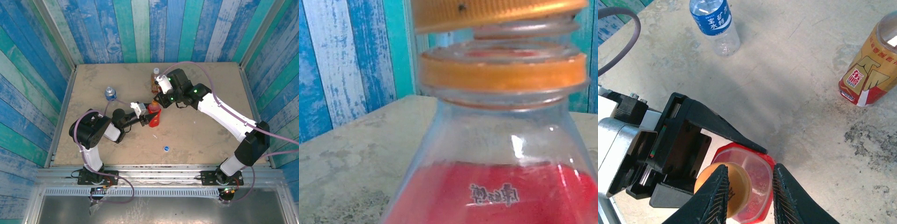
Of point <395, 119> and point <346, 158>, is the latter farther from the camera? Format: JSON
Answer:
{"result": false}
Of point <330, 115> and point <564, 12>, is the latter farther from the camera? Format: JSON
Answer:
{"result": false}
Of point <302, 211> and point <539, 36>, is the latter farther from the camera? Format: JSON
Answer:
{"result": false}
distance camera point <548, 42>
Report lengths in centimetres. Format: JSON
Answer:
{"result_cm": 7.4}
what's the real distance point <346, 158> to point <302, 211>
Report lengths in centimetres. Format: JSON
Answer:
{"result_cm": 12.9}
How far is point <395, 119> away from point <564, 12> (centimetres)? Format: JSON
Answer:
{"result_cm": 61.0}
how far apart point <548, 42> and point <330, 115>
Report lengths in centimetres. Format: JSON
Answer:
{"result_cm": 62.9}
